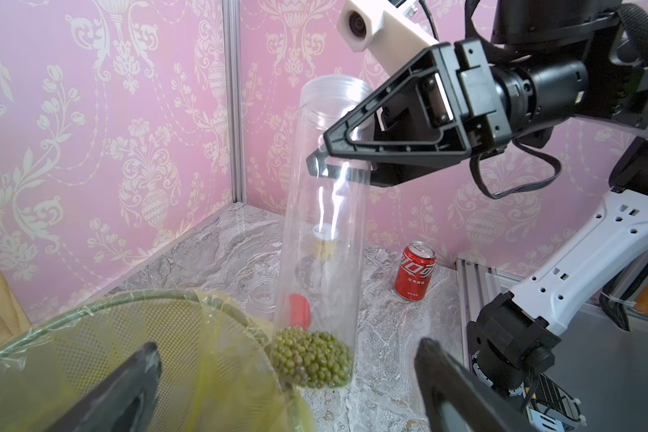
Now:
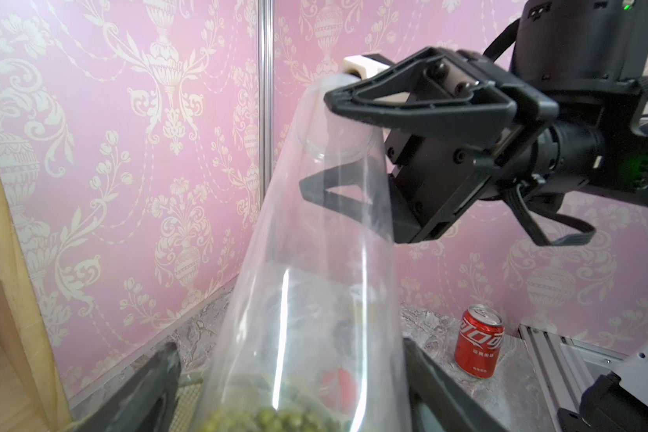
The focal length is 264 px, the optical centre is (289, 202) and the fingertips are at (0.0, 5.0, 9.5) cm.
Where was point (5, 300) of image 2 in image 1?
out of view
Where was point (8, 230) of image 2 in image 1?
out of view
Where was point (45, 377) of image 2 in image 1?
[2, 299]
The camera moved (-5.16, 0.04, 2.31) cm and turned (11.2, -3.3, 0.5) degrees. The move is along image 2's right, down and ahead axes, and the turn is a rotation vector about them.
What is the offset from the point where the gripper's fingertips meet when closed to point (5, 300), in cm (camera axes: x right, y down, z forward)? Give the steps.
In image 1: out of view, so can't triangulate
Depth ~ 18.4 cm
Right of the camera ~ -19.9 cm
Down from the camera ~ 6.4 cm
Offset = (right, down, depth) - fingertips = (-19.9, 6.4, 18.4) - (0.0, 5.0, 9.5) = (-19.9, 1.4, 8.9) cm
Between the fingers? no
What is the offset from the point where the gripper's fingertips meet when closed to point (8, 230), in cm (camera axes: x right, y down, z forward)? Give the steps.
In image 1: out of view, so can't triangulate
Depth ~ 17.6 cm
Right of the camera ~ -18.8 cm
Down from the camera ~ 1.7 cm
Offset = (right, down, depth) - fingertips = (-18.8, 1.7, 17.6) - (0.0, 5.0, 9.5) = (-18.8, -3.3, 8.1) cm
Between the fingers? no
